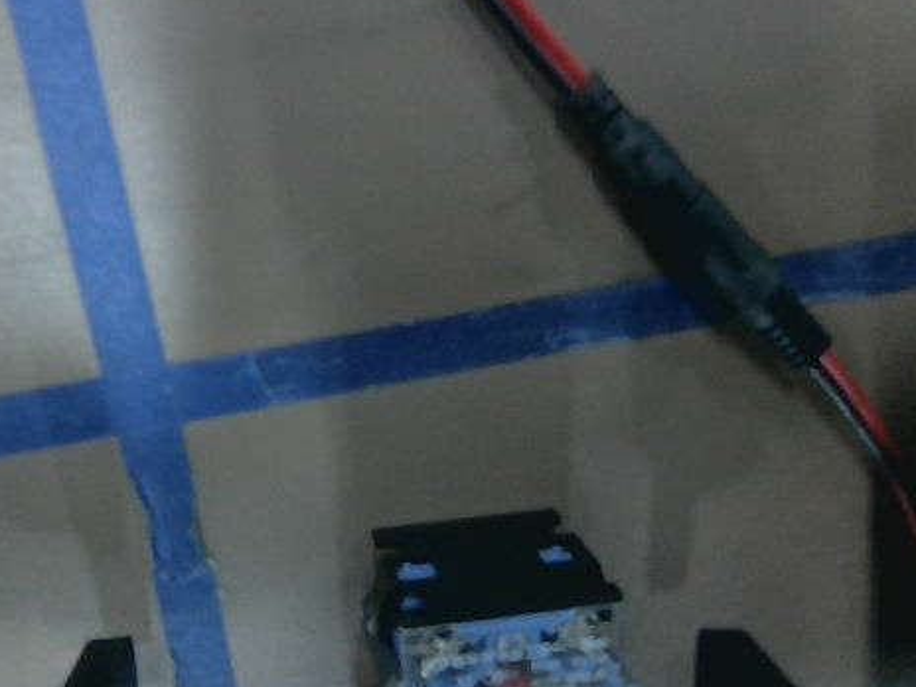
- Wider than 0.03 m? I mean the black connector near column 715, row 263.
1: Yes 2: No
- 2
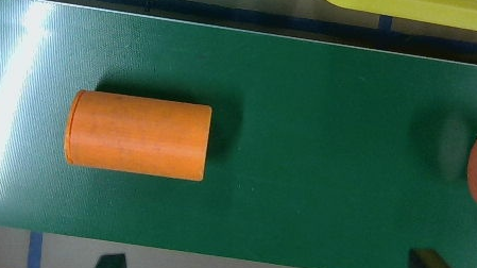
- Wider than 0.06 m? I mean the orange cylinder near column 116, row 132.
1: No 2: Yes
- 1
